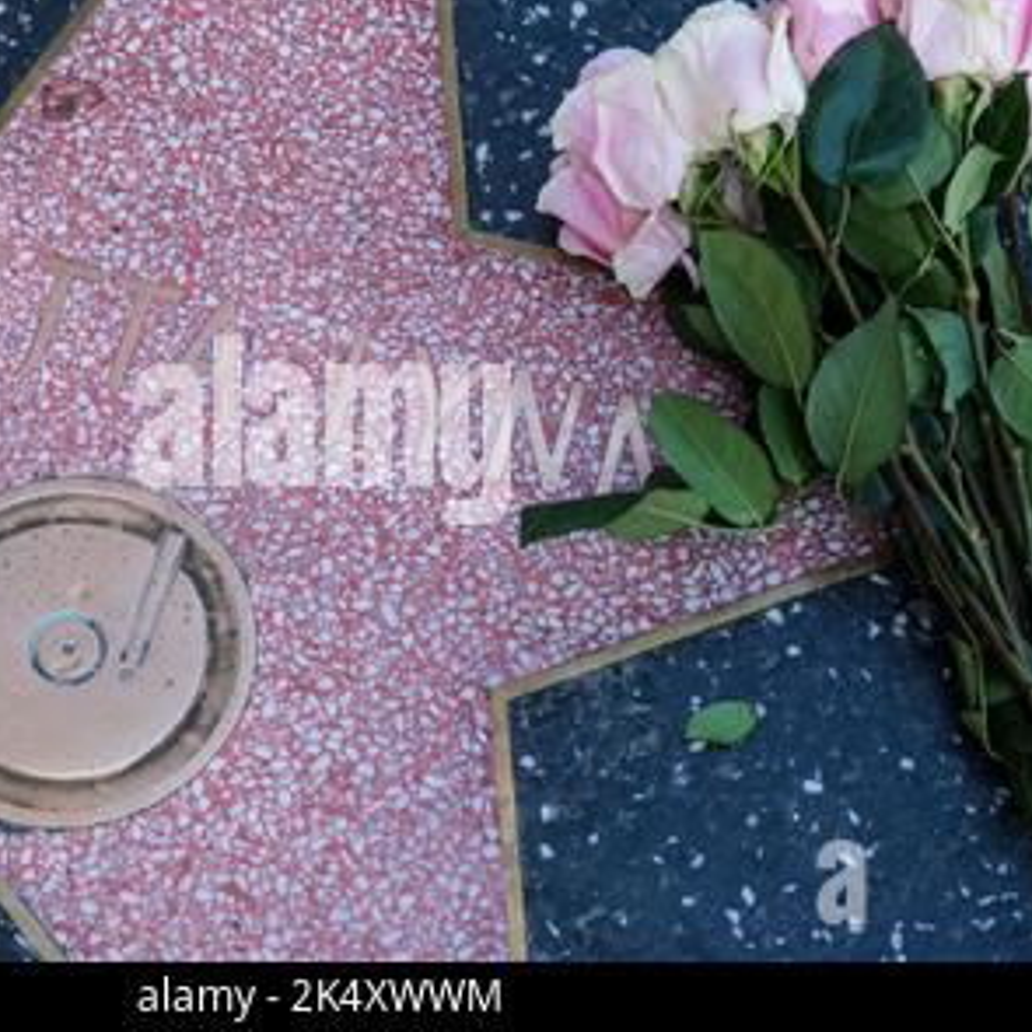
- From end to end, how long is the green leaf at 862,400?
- 7.3 cm
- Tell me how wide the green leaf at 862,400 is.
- 3.7 cm
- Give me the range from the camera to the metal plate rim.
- 123.1 cm
